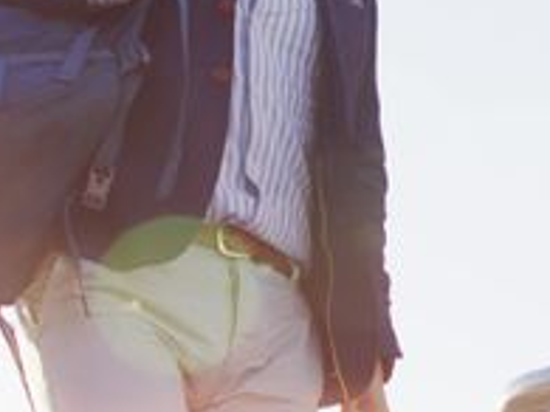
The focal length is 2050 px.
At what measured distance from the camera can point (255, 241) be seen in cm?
265

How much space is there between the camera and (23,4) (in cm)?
256

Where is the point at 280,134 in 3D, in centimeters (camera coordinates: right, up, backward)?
(1, 10, -276)

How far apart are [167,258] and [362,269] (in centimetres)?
34

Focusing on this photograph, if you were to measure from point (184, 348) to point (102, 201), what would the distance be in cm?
20

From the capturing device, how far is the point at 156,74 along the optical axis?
8.59ft

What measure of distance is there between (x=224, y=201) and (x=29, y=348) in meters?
0.30

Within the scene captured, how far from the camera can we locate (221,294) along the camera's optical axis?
2.56m

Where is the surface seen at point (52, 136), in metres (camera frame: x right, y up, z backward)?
(-0.26, 0.08, -2.44)

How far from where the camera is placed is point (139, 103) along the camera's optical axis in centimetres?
261

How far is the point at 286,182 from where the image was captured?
2.74 metres

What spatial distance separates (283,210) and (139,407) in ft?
1.36

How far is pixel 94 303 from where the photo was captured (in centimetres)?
247

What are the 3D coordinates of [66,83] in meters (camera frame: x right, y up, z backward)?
(-0.24, 0.14, -2.46)

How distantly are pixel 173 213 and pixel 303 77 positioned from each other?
1.34ft

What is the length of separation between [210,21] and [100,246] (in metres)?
0.38

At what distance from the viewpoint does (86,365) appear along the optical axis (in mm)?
2432

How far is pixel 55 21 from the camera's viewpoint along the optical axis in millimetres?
2549

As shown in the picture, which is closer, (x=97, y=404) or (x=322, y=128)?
(x=97, y=404)
